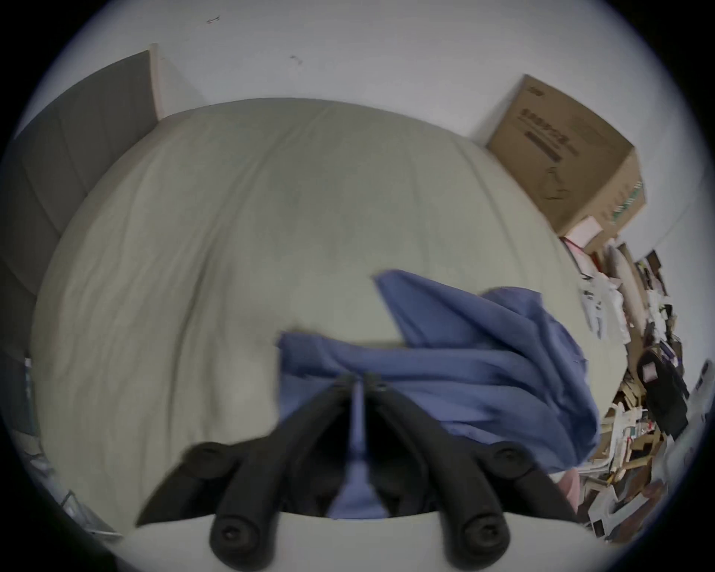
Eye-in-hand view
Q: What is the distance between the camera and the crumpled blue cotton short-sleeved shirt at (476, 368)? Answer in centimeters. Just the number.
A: 18.8
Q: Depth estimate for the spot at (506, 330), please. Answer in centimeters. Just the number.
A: 21.3
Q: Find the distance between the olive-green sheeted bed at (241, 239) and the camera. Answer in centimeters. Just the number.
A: 22.2
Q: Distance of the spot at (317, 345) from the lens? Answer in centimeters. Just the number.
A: 18.0
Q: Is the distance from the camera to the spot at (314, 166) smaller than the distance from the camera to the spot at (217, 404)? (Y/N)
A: N
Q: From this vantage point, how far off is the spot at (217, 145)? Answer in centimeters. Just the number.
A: 31.8
